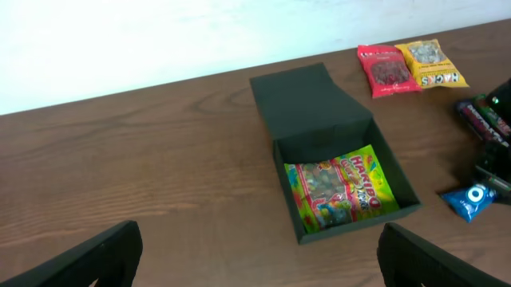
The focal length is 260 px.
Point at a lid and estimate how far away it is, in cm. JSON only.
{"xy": [304, 104], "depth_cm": 58.4}
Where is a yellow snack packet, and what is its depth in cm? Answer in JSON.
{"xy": [433, 70], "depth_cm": 60.9}
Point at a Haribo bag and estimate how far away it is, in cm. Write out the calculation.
Position in the image: (391, 80)
Opposite edges: (367, 75), (404, 62)
Size in pixels = √((404 - 367)² + (75 - 62)²) = 39 px
Real size ≈ 9.6 cm
Distance = focal length · real size / size in pixels = 260 · 9.6 / 39 = 64.0 cm
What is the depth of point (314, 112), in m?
0.544
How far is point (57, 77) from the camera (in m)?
0.640
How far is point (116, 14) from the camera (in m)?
0.558
